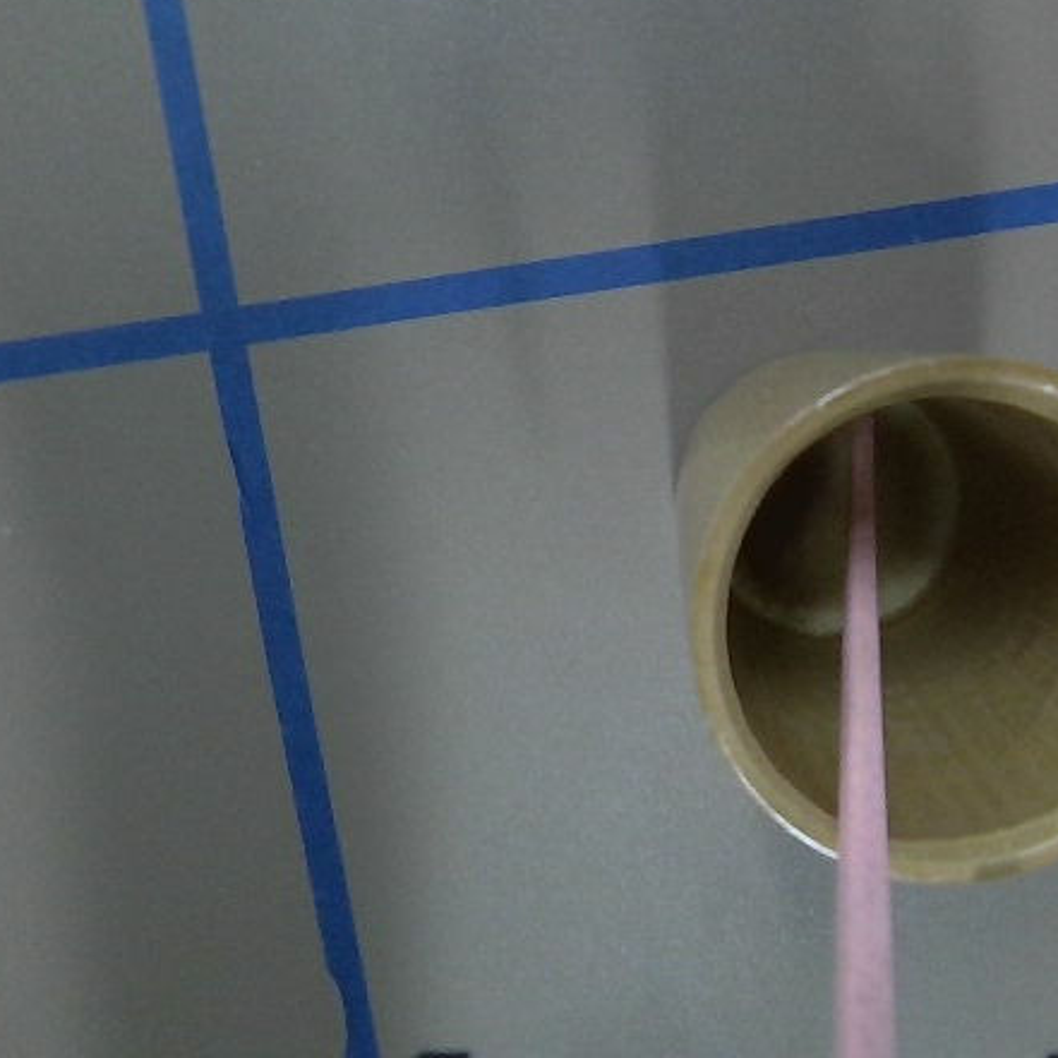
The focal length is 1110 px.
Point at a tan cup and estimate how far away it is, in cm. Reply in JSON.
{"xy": [1047, 555], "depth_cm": 22.5}
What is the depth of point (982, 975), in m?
0.310
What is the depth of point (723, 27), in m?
0.277
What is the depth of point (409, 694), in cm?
30.0
